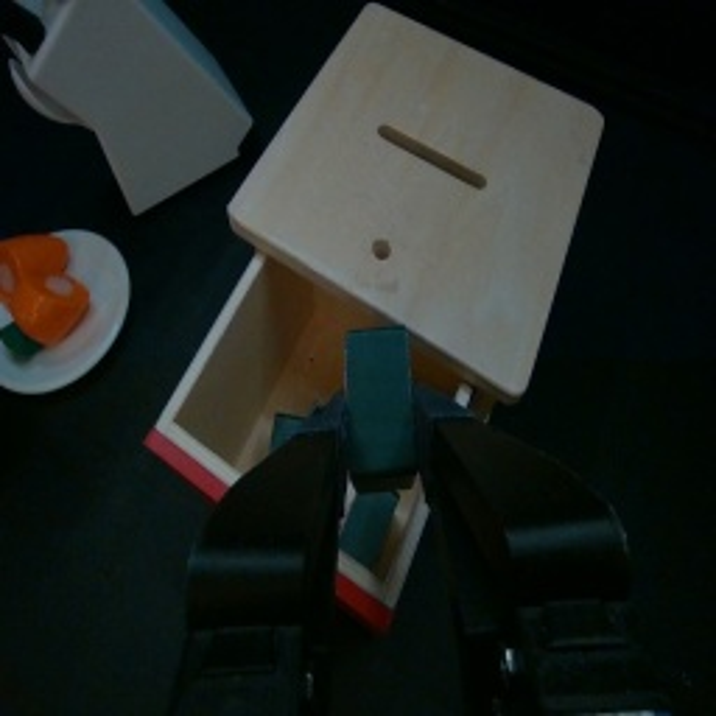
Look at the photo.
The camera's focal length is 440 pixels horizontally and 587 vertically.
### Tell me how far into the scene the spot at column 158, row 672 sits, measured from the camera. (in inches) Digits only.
9.6

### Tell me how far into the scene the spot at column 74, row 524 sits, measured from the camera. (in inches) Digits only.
10.8

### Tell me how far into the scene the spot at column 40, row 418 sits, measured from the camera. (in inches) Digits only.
11.8

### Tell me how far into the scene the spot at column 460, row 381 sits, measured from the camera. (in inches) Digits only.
8.7

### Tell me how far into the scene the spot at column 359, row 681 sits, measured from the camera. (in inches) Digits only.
9.6

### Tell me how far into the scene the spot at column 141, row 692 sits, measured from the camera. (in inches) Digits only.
9.4

